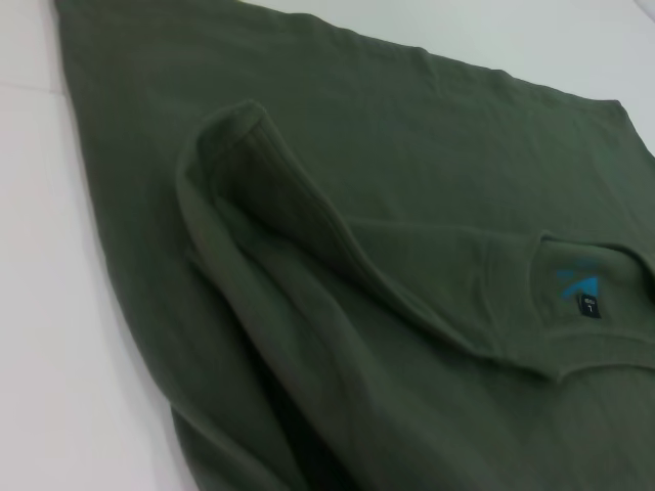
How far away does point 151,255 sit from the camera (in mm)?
247

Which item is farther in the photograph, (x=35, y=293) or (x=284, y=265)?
(x=284, y=265)

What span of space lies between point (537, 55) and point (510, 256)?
1.114 ft

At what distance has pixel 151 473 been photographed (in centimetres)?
19.7

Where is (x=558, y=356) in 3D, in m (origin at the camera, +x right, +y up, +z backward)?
(0.121, -0.054, -0.319)

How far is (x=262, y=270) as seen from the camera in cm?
26.1

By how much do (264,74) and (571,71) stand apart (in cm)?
39.0

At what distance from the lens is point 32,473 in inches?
7.18

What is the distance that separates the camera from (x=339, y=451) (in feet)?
0.742

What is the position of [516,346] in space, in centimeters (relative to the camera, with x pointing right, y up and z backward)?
(9.7, -4.8, -31.0)

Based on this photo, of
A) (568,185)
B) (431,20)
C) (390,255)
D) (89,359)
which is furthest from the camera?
(431,20)

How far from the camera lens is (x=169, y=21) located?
0.359 meters

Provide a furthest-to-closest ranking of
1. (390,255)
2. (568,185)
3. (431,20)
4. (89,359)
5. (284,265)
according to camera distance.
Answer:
(431,20) > (568,185) > (390,255) > (284,265) > (89,359)

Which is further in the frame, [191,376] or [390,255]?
[390,255]

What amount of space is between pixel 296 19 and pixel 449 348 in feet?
0.844

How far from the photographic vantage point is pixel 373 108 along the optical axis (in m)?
0.404

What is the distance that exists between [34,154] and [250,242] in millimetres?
95

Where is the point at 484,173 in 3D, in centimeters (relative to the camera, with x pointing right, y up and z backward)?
(10.8, 5.0, -41.3)

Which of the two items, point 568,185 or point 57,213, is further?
point 568,185

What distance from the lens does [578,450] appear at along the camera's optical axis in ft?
0.927

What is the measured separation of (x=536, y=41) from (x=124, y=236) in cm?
53.6

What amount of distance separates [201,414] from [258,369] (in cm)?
3.0

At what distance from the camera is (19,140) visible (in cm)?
26.0
